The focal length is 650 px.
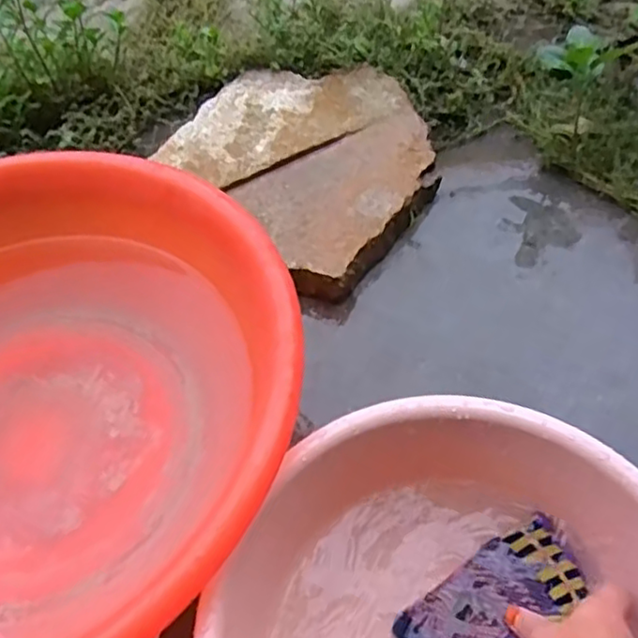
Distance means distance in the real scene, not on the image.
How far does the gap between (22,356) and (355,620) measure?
43.0 cm

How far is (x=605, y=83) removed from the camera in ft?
3.374

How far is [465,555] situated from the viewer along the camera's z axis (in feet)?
1.807

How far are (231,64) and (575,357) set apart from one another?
27.24 inches

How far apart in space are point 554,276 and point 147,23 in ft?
2.742

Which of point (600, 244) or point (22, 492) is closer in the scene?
point (22, 492)

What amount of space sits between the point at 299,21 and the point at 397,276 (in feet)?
1.672

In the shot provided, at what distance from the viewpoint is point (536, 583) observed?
0.531m

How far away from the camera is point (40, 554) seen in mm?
568

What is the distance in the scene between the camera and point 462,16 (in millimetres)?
1127

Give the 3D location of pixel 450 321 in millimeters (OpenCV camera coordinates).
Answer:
(153, 3, 754)

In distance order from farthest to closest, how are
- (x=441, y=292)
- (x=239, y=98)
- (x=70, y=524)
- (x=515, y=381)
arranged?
1. (x=239, y=98)
2. (x=441, y=292)
3. (x=515, y=381)
4. (x=70, y=524)

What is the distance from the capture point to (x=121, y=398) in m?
0.656

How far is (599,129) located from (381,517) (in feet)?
2.216

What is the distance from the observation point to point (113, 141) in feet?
3.226

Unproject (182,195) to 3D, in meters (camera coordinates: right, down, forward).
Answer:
(-0.137, -0.124, 0.654)

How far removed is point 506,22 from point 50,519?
104.7 cm

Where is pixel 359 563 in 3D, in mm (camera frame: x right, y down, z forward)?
(35, 207, 552)

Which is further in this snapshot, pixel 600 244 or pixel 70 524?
pixel 600 244

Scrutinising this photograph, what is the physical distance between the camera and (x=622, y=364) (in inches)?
27.75

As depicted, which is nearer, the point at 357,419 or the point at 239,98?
the point at 357,419

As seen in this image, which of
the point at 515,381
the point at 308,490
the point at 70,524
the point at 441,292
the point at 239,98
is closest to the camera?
the point at 308,490

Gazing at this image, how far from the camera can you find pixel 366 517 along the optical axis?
56.6 cm
